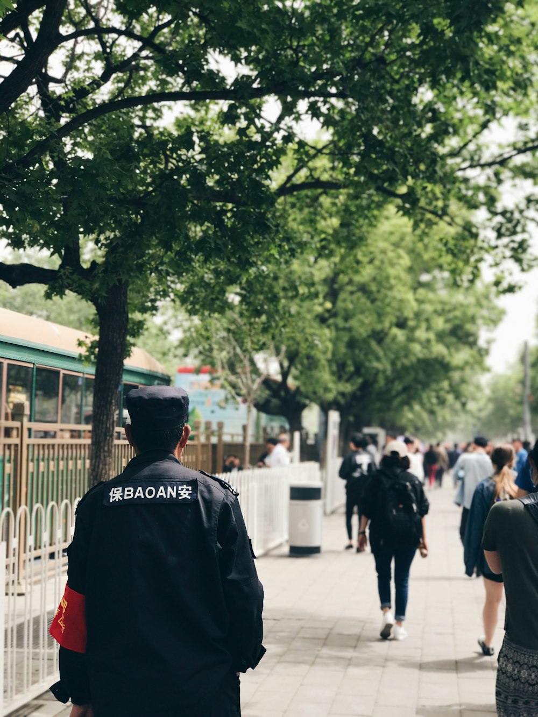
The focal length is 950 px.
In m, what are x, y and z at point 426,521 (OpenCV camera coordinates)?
(3.59, 3.70, 21.52)

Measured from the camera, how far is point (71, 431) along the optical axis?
434 inches

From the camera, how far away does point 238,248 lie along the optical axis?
316 inches

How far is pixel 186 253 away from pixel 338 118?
204 cm

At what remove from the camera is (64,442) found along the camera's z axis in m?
10.1

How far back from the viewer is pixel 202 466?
43.8ft

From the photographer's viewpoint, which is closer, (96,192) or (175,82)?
(96,192)

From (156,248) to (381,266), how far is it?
22.8 metres

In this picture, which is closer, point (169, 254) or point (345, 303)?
point (169, 254)

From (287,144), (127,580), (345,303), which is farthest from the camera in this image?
(345,303)

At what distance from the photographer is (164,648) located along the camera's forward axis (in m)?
2.69

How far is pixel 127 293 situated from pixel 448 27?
359cm

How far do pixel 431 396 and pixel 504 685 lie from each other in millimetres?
37032

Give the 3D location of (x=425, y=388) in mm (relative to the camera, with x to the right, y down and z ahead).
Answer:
(6357, 1225, 38531)

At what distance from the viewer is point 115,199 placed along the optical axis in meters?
7.05

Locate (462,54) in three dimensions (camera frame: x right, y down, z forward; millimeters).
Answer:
(1638, -2572, 8000)

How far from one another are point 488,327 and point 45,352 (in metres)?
33.2

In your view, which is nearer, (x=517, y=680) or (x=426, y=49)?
(x=517, y=680)

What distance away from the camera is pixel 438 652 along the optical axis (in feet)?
25.8

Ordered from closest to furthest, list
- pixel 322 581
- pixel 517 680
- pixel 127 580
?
pixel 127 580
pixel 517 680
pixel 322 581

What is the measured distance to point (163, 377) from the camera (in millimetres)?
12633

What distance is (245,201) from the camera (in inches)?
318

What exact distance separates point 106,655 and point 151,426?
2.22 feet
